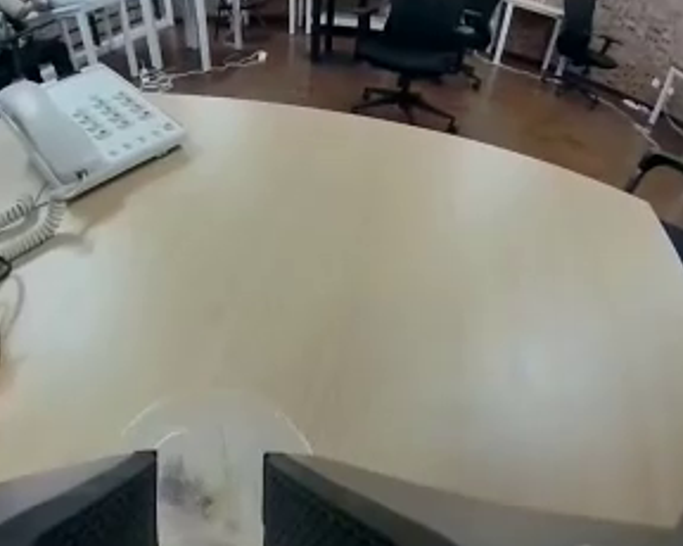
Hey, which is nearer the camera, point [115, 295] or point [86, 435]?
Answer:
point [86, 435]
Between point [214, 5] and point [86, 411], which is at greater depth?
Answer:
point [214, 5]
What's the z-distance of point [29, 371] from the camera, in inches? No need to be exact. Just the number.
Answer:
6
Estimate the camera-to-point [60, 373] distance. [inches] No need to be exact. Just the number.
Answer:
7
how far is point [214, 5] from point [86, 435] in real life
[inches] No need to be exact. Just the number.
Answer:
189
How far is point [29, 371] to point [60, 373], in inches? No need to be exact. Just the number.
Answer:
1
